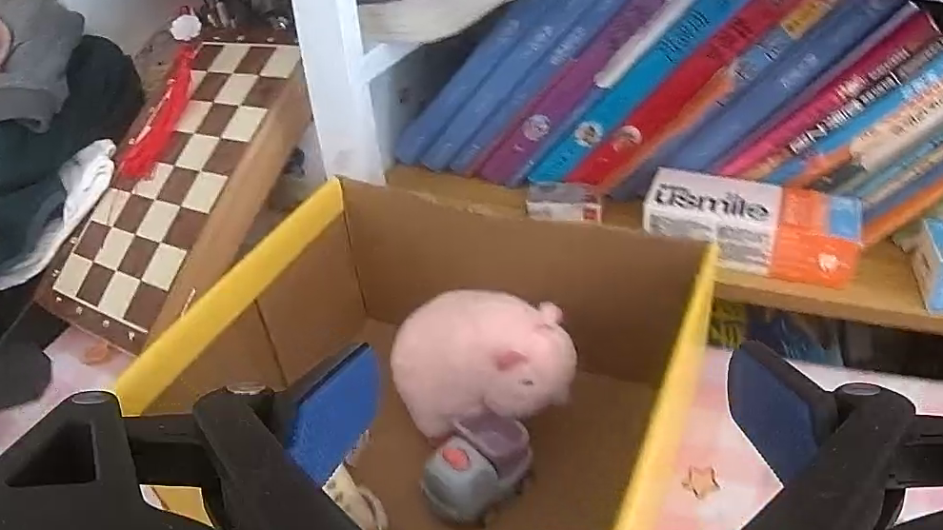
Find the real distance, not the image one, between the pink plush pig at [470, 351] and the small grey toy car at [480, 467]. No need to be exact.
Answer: 6 cm
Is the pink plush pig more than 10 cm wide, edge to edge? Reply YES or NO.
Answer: NO
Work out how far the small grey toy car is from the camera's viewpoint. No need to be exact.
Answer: 34 cm
